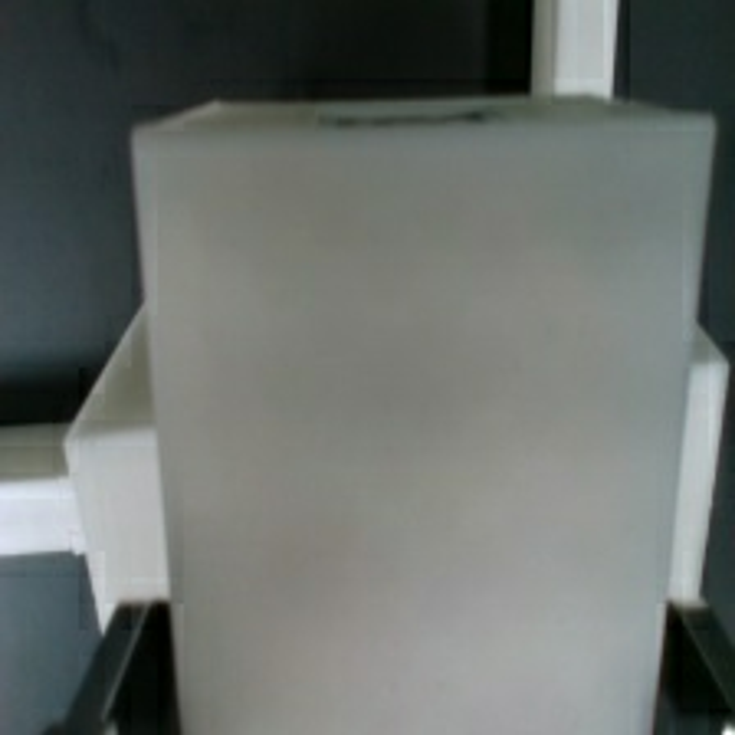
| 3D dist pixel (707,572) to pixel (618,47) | 16.3 cm. |
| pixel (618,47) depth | 20.8 cm. |
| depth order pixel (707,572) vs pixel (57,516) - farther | Pixel (707,572). |
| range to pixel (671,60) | 20.9 cm. |
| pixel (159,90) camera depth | 21.0 cm. |
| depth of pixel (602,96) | 18.4 cm. |
